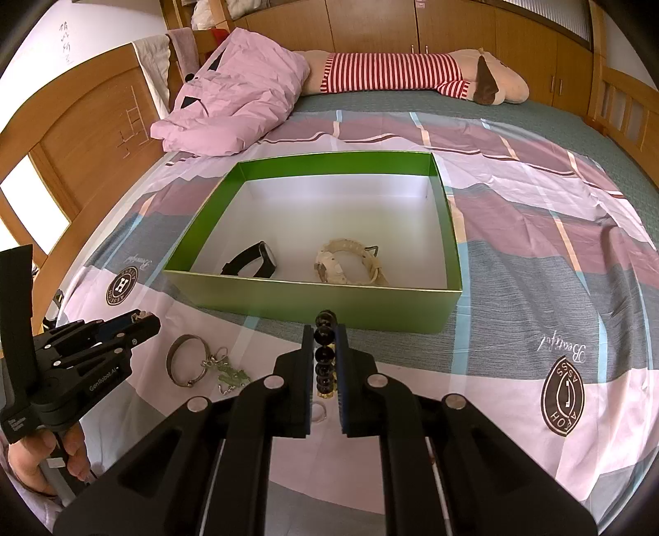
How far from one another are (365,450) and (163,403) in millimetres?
211

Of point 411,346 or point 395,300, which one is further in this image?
point 411,346

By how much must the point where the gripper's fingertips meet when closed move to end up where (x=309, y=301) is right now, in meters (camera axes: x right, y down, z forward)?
(-0.015, -0.010, 0.076)

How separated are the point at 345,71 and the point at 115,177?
0.84 meters

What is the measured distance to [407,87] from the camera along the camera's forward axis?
726 millimetres

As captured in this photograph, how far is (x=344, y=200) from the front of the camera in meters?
0.35

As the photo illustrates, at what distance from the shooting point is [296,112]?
0.67 metres

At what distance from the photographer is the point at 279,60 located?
593 millimetres

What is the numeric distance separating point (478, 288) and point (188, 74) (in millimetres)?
1003

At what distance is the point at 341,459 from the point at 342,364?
0.455 ft

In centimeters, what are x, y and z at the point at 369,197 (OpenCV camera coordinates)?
(6.2, -10.0, 34.3)

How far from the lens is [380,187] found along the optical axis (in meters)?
0.33

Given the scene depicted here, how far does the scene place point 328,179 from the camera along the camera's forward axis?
338 millimetres

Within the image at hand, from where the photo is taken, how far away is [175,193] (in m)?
0.48

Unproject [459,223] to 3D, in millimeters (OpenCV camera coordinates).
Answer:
(168, -56, 285)

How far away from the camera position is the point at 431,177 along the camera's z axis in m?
0.28

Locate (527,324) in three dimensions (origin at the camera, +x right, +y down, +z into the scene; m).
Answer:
(0.203, 0.056, 0.191)

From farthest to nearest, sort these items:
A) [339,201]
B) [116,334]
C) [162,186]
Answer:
[162,186], [339,201], [116,334]

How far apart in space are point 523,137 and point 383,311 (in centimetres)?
61.0

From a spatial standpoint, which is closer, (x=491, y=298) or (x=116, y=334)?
(x=116, y=334)

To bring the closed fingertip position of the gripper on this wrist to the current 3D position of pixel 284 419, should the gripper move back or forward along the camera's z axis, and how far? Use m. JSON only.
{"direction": "back", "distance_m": 0.065}

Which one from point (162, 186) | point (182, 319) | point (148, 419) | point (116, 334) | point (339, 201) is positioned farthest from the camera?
point (162, 186)

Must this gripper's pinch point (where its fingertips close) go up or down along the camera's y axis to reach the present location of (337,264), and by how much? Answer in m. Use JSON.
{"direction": "up", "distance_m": 0.040}

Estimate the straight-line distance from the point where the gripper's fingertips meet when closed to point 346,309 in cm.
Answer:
7.7

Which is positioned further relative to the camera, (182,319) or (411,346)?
(182,319)

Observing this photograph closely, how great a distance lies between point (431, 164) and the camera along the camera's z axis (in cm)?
27.5

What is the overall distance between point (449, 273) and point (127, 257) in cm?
51.5
